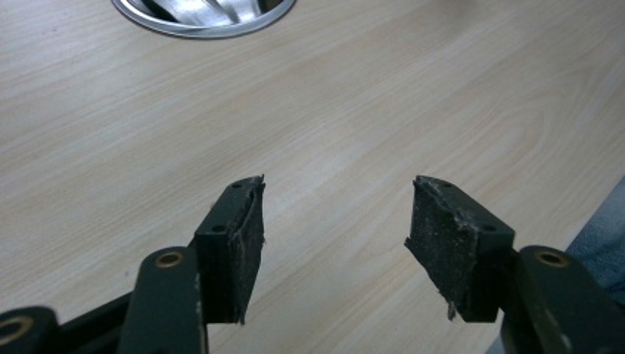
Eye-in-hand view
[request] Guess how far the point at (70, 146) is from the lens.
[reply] 16.8 cm
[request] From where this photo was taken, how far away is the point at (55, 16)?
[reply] 21.4 cm
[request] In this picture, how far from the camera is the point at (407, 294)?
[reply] 15.4 cm
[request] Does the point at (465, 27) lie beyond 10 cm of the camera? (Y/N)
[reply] Y
